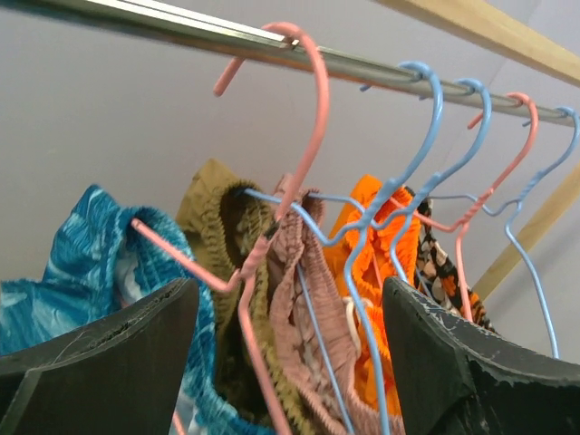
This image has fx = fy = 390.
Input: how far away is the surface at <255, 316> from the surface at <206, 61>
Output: Estimated: 32.5 cm.
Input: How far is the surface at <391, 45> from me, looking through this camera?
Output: Roughly 58.6 cm.
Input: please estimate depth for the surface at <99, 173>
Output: 52.1 cm, roughly.
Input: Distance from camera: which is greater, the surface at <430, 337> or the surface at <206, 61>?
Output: The surface at <206, 61>, by depth.
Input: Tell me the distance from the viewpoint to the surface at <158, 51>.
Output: Approximately 45.4 cm.
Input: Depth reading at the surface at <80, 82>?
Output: It's about 44.6 cm away.
